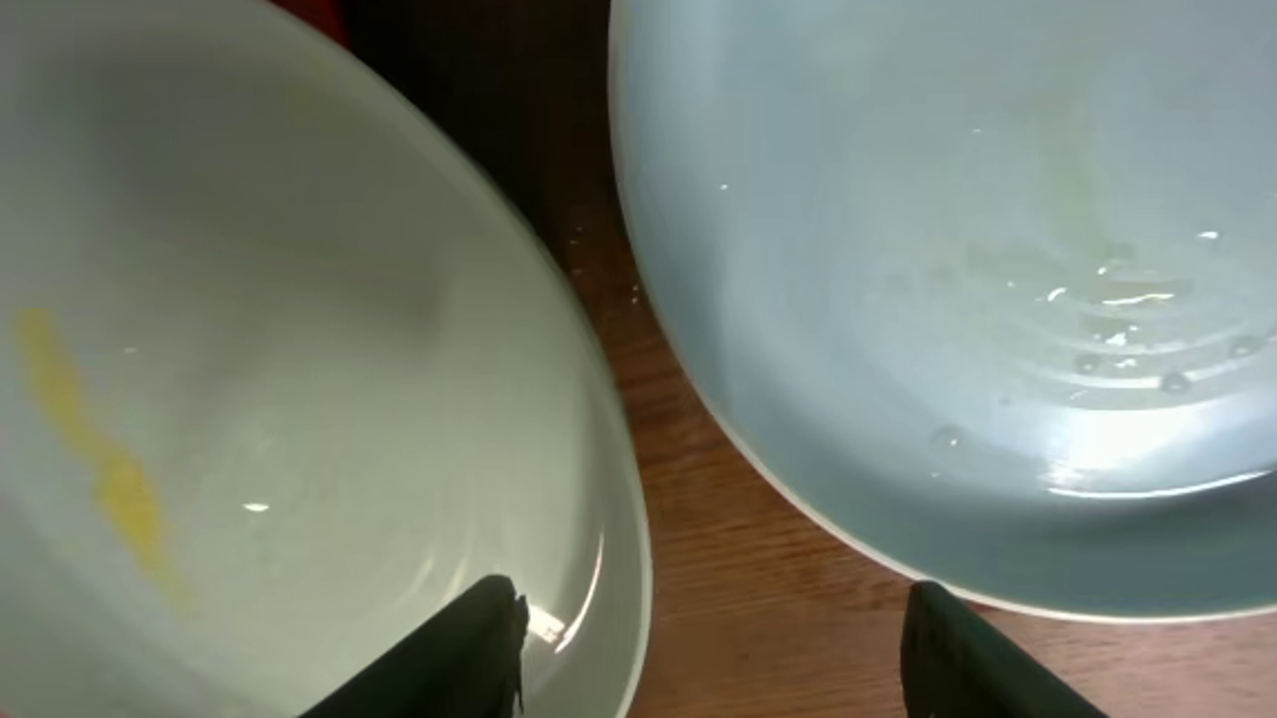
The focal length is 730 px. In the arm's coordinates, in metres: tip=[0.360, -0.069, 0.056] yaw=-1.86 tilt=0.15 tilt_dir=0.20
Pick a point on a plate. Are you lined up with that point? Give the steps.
Plate: at (1021, 181)
Going straight down, the gripper lands at: (726, 449)
Gap right in the image: about 0.052 m
Gap up in the image: about 0.053 m
Image right, in the arm's axes = (cos(yaw), sin(yaw)) = (cos(-1.86), sin(-1.86)) = (-0.285, -0.958)
Image up, in the arm's axes = (-sin(yaw), cos(yaw)) = (0.958, -0.285)
Move = gap right * image right + gap up * image up = 0.052 * (-0.285, -0.958) + 0.053 * (0.958, -0.285) = (0.036, -0.065) m
Target = tip + move = (0.360, -0.069) + (0.036, -0.065) = (0.396, -0.134) m
Length of the move = sqrt(0.036^2 + (-0.065)^2) = 0.074 m
Lined up (within 0.02 m)? 0.074 >= 0.02, so no
